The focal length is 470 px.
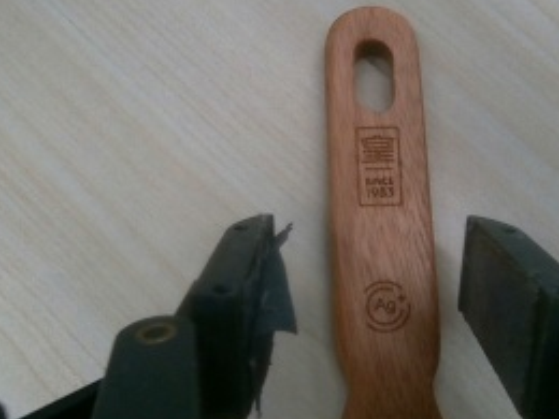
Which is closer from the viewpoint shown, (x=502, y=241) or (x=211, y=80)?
(x=502, y=241)

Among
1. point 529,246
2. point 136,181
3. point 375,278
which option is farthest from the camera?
point 136,181

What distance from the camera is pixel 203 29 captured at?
0.456ft

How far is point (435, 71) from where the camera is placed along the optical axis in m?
0.130

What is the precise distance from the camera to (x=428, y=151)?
4.97 inches

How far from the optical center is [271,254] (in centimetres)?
9.8

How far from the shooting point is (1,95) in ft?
0.468

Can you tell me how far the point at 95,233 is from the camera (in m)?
0.133

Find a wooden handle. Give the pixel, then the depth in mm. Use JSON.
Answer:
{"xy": [385, 228], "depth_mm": 114}

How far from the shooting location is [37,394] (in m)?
0.128

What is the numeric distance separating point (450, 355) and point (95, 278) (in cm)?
9.7

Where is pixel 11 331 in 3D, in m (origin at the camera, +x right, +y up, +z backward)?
(-0.071, -0.033, -0.131)

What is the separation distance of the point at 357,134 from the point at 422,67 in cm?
3.0

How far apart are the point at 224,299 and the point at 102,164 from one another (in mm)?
83

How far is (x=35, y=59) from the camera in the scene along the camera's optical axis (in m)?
0.143

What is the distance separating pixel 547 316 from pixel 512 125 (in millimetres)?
77

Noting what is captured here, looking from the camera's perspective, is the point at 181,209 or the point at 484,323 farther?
the point at 181,209

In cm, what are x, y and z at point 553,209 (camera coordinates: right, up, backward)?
(7.5, 0.0, -12.0)
